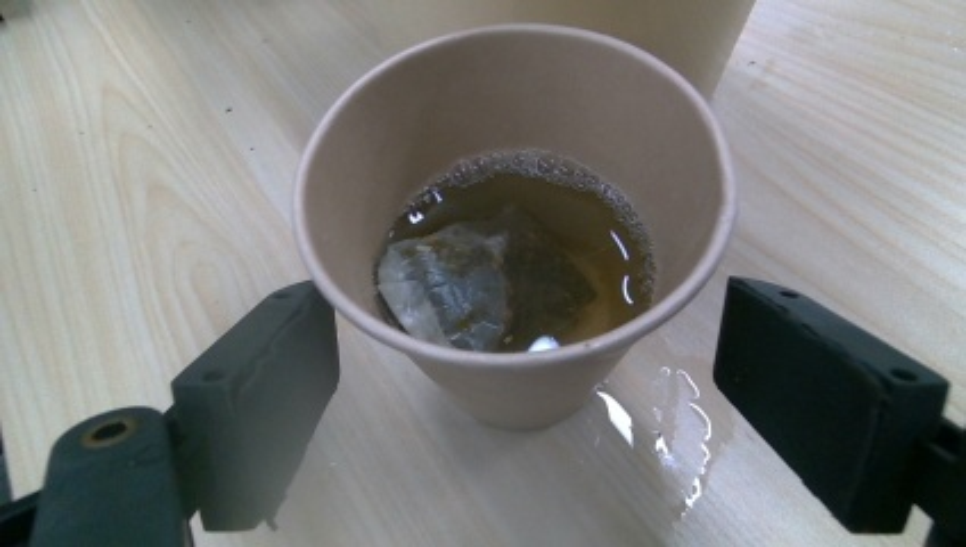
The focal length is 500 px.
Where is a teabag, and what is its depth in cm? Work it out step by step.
Pixel: (484, 290)
Edges: (394, 315), (570, 261)
Apparent size = √((570 - 394)² + (315 - 261)²) = 184 px
True size ≈ 4.3 cm
Distance from the camera = focal length × true size / apparent size = 500 × 4.3 / 184 = 11.7 cm
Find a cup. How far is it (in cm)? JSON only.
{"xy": [509, 85], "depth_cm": 11.1}
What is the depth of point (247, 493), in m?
0.066
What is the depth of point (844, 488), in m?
0.068
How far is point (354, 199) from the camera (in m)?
0.104
